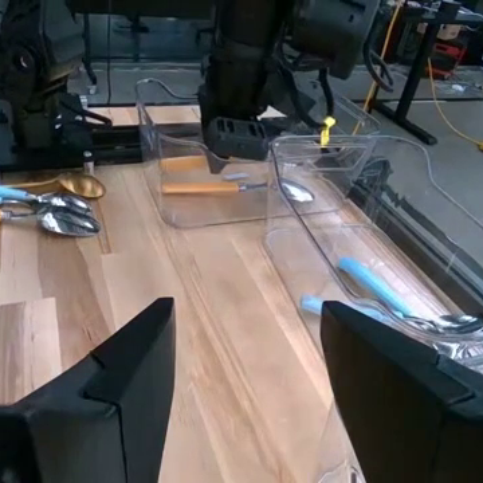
Operator: What forward distance along the gripper's pointing direction separates the fingertips from the blue handle seen at (x=352, y=267)? (in cm) Return JSON.
Robot: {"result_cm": 30.8}
Operator: State whether the blue handle seen at (x=352, y=267) appears left or right of the gripper. Return JSON.
Robot: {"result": "right"}
